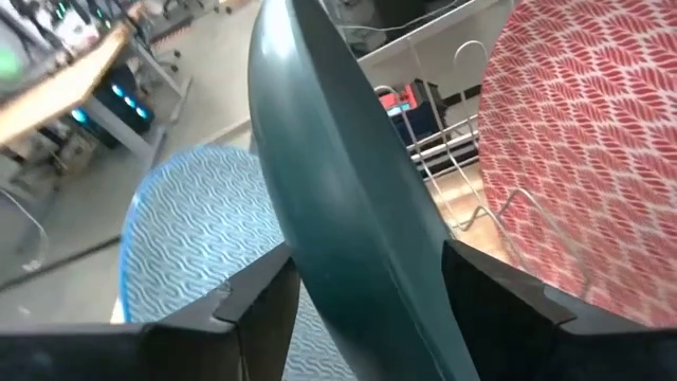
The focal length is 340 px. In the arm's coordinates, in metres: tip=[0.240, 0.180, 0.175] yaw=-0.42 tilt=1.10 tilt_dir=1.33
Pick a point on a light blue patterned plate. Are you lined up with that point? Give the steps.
Light blue patterned plate: pixel (191, 254)
Where the gripper would land if it went straight down: (373, 253)
Offset right in the picture ≈ -0.098 m
Offset up in the picture ≈ 0.032 m
Picture right, in the arm's axes = (cos(yaw), sin(yaw)) = (cos(-0.42), sin(-0.42)) = (0.913, -0.408)
Picture up, in the arm's axes = (-sin(yaw), cos(yaw)) = (0.408, 0.913)
Move = offset right × picture right + offset up × picture up = -0.098 × (0.913, -0.408) + 0.032 × (0.408, 0.913) = (-0.076, 0.069) m
New position = tip + move = (0.240, 0.180) + (-0.076, 0.069) = (0.164, 0.249) m
Distance to move = √((-0.076)² + 0.069²) = 0.103 m
Lined up (within 0.02 m)? 0.103 ≥ 0.02, so no
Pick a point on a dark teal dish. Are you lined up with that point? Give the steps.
Dark teal dish: pixel (339, 213)
Where the gripper would land if it went straight down: (373, 253)
Offset right in the picture ≈ 0.001 m
Offset up in the picture ≈ -0.006 m, ignoring height (the point only appears above the landing spot because of the viewpoint)
Picture right, in the arm's axes = (cos(yaw), sin(yaw)) = (cos(-0.42), sin(-0.42)) = (0.913, -0.408)
Picture up, in the arm's axes = (-sin(yaw), cos(yaw)) = (0.408, 0.913)
Move = offset right × picture right + offset up × picture up = 0.001 × (0.913, -0.408) + (-0.006) × (0.408, 0.913) = (-0.002, -0.006) m
New position = tip + move = (0.240, 0.180) + (-0.002, -0.006) = (0.238, 0.174) m
Distance to move = √((-0.002)² + (-0.006)²) = 0.006 m
Lined up (within 0.02 m)? 0.006 < 0.02, so yes
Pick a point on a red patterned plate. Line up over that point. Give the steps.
Red patterned plate: pixel (582, 149)
Where the gripper would land if it went straight down: (373, 253)
Offset right in the picture ≈ 0.105 m
Offset up in the picture ≈ 0.084 m
Picture right, in the arm's axes = (cos(yaw), sin(yaw)) = (cos(-0.42), sin(-0.42)) = (0.913, -0.408)
Picture up, in the arm's axes = (-sin(yaw), cos(yaw)) = (0.408, 0.913)
Move = offset right × picture right + offset up × picture up = 0.105 × (0.913, -0.408) + 0.084 × (0.408, 0.913) = (0.130, 0.034) m
New position = tip + move = (0.240, 0.180) + (0.130, 0.034) = (0.370, 0.214) m
Distance to move = √(0.130² + 0.034²) = 0.134 m
Lined up before moving (within 0.02 m)? 0.134 ≥ 0.02, so no
